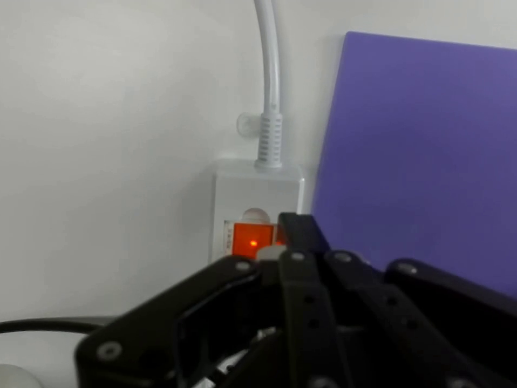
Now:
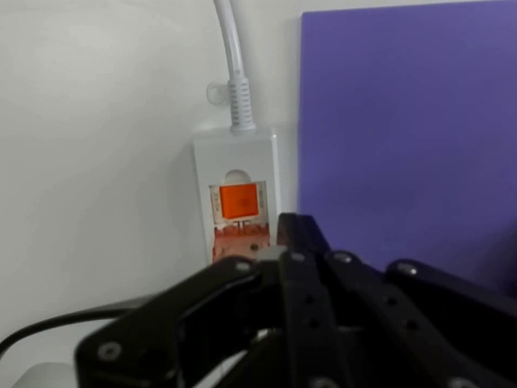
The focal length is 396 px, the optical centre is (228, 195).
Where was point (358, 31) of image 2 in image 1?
[401, 60]
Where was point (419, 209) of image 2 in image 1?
[433, 257]
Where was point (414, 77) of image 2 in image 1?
[450, 118]
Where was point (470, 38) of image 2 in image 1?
[513, 87]
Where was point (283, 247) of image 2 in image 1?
on the gripper
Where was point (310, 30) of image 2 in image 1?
[352, 54]
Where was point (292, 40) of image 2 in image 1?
[331, 59]
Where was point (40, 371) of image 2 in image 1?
out of view
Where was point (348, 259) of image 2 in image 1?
on the gripper
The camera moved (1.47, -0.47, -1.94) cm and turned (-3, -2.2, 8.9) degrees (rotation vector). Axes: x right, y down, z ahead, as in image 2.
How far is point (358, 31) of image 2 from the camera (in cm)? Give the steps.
Match in image 1: (401, 60)
Lens distortion: small
With the camera's turn undone = (401, 60) rotated by (3, 2.2, -8.9) degrees = (398, 6)
Disparity in x = 398 − 358 = 40 px
Pixels from centre = 398 − 228 = 170 px
Depth = (focal length × move right − pixels from centre × move ahead) ÷ disparity = (396 × 1.47 − 170 × (-1.94)) ÷ 40 = (582.12 − (-329.8)) ÷ 40 = 911.92 ÷ 40 = 22.8 cm
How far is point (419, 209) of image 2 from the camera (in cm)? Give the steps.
Match in image 1: (433, 257)
Lens distortion: small
With the camera's turn undone = (433, 257) rotated by (3, 2.2, -8.9) degrees = (457, 203)
Disparity in x = 457 − 419 = 38 px
Pixels from centre = 457 − 228 = 229 px
Depth = (focal length × move right − pixels from centre × move ahead) ÷ disparity = (396 × 1.47 − 229 × (-1.94)) ÷ 38 = (582.12 − (-444.26)) ÷ 38 = 1026.38 ÷ 38 = 27.0 cm
